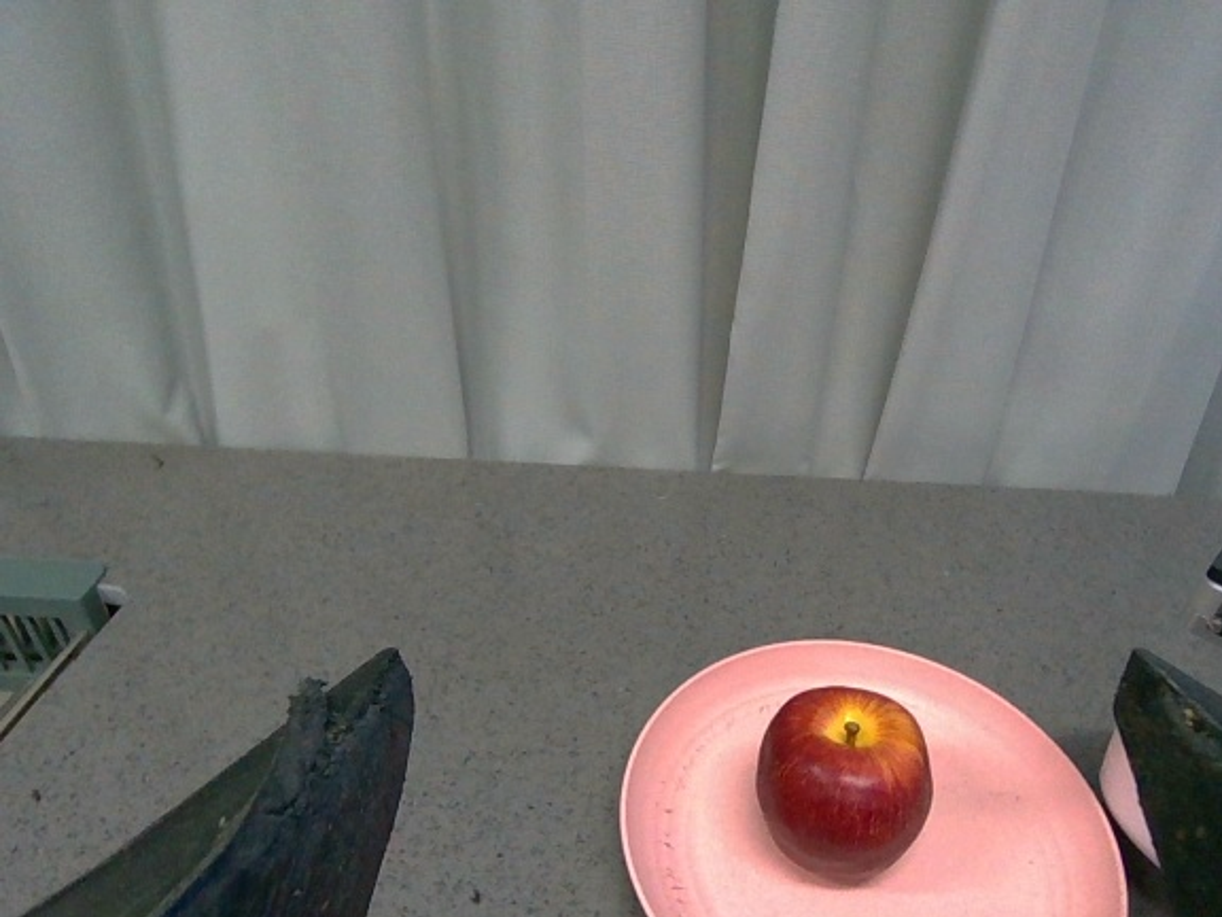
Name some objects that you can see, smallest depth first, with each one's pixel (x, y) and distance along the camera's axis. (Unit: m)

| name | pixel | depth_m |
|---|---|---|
| red apple | [843, 780] | 0.348 |
| gray-green plastic basket | [49, 608] | 0.532 |

